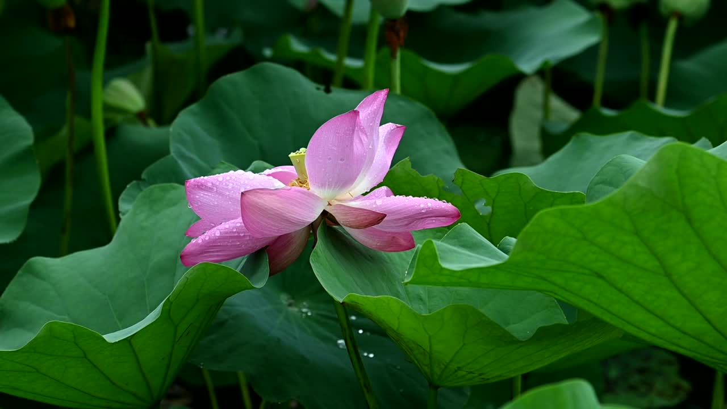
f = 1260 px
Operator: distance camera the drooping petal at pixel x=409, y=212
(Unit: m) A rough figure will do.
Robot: 1.00 m.
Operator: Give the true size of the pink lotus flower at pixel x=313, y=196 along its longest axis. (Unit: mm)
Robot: 216 mm.
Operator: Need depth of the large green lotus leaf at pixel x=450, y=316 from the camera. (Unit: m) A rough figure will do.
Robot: 0.96 m.
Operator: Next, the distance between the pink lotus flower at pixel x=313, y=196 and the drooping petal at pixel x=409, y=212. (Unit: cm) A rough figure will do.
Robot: 8 cm.
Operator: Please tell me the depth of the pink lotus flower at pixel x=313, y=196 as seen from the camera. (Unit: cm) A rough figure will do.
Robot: 100 cm.
